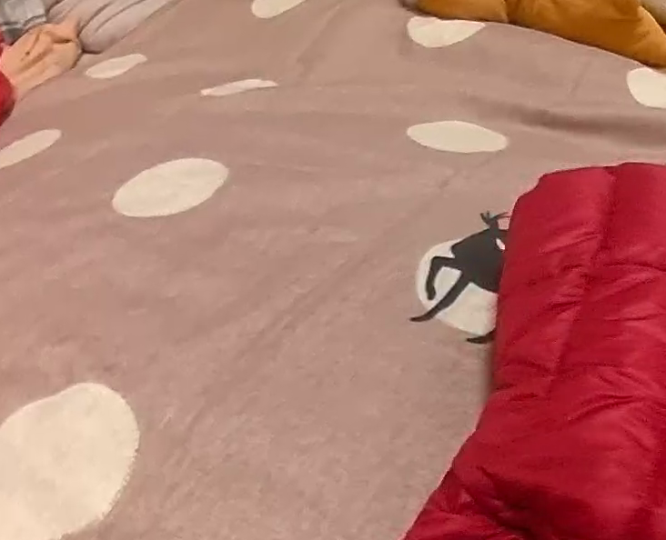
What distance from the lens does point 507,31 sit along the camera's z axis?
1.479ft

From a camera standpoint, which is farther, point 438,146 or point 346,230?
point 438,146

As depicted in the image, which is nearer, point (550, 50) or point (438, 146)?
point (438, 146)

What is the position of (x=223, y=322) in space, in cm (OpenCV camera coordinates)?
(-4.2, 1.8, 21.3)

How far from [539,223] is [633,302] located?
4.9 cm

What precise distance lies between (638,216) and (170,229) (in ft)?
0.689

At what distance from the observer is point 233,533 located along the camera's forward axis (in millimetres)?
140

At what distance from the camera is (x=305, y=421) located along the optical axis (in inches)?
6.77

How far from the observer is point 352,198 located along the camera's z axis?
0.291 metres

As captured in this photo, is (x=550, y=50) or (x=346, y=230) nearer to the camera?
(x=346, y=230)

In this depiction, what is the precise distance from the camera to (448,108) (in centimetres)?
40.3

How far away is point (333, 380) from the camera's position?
0.610ft

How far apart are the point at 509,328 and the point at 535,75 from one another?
0.333m

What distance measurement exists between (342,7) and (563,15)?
20.7 cm

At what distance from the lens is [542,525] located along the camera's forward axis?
0.329 ft

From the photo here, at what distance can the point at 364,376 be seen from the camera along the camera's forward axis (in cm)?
18.7

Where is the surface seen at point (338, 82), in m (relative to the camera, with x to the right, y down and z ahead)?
(-0.003, -0.155, 0.447)

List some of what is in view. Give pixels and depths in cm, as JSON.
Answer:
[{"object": "orange garment", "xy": [560, 11], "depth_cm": 43.5}, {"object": "mauve blanket", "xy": [168, 350], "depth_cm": 20.2}]
